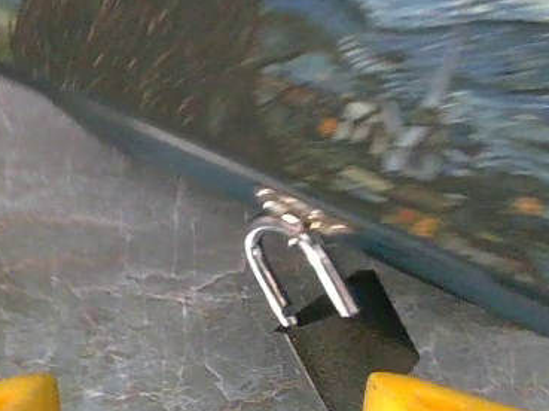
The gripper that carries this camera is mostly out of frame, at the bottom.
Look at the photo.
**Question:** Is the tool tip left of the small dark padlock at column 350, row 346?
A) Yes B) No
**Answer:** A)

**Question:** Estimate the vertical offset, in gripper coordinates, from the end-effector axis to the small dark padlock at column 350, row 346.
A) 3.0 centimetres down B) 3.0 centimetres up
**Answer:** A)

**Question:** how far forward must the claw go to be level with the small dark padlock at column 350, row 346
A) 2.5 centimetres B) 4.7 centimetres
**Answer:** B)

